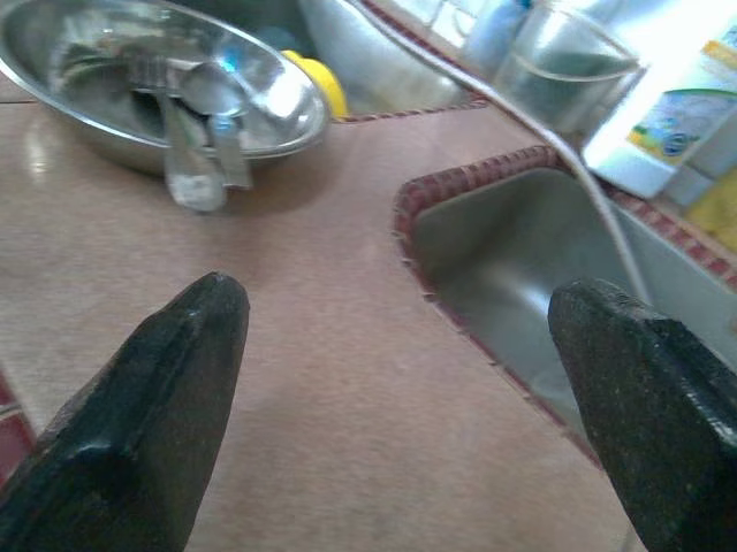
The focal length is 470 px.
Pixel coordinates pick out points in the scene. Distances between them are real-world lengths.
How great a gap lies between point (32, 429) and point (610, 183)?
1.507 feet

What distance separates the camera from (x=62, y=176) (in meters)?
0.170

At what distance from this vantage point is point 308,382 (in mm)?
149

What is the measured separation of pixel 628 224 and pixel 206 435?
44.9 centimetres

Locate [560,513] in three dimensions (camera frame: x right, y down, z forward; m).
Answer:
(0.064, 0.080, 0.155)

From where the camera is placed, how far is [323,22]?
0.587 m

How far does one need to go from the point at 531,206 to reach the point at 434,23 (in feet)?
0.969

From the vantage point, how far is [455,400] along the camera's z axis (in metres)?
0.170

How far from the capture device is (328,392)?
0.150 m

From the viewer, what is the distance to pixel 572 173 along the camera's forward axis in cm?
43.2

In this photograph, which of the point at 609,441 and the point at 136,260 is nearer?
the point at 609,441

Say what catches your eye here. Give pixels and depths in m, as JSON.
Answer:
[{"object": "bowl", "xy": [173, 79], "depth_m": 0.233}]

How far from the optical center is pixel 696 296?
1.354 feet

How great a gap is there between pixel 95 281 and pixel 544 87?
1.334 ft

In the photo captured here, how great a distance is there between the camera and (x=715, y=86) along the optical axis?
363 millimetres

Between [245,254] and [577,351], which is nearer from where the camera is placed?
[577,351]

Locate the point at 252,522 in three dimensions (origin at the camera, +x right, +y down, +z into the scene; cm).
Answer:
(-2.9, 6.2, 11.5)

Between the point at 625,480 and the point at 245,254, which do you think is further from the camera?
the point at 245,254
